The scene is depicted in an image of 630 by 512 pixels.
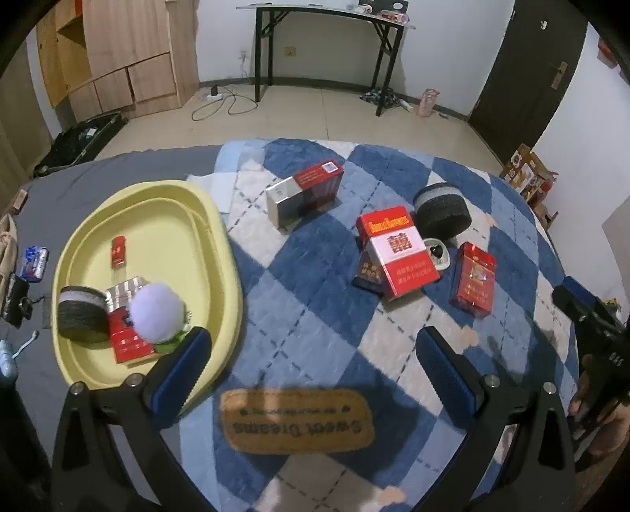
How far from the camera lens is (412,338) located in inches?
9.16

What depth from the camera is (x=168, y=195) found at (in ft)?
0.86

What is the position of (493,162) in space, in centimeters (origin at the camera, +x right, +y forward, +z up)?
(156.0, 152.0, 82.1)

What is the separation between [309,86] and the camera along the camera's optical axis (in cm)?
167.4

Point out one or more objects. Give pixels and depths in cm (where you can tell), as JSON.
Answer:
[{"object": "red-and-silver box", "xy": [303, 195], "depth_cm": 24.8}, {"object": "yellow tray", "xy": [215, 221], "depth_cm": 23.9}, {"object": "dark yarn spool", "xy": [81, 313]}, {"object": "red-and-white box", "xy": [398, 252], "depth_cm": 22.5}, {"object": "small round heart case", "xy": [435, 254], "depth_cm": 24.3}, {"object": "white pompom", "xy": [158, 311], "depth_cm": 18.9}]

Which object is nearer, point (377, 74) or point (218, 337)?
point (218, 337)

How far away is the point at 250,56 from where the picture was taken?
1.41 m

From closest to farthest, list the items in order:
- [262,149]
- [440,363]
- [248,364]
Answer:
[440,363] → [248,364] → [262,149]

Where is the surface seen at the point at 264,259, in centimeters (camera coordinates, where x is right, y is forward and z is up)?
(-5.2, 26.1, -0.2)

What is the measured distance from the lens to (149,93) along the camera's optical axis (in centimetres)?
116.2

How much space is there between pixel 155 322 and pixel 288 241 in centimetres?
16.8

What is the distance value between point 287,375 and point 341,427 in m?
0.07

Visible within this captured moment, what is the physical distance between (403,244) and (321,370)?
0.15 meters

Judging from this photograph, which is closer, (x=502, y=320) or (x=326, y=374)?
(x=326, y=374)

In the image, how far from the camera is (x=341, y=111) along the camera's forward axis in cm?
147.0

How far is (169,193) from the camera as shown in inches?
10.24

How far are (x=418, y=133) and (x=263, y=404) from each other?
186.2cm

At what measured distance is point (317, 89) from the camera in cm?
165.5
